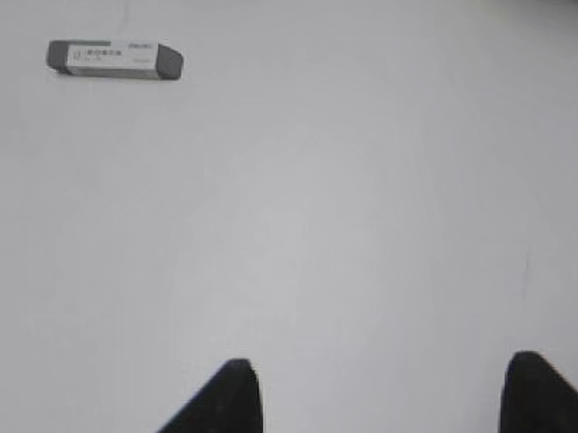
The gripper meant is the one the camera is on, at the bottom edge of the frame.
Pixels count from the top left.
the eraser at (82, 59) height off gripper centerline, wrist view:
Up 20 mm
the eraser at (82, 59) forward offset from the jaw tips along the gripper's axis:
265 mm
the eraser at (82, 59) lateral position vs fingertips:
Left 143 mm
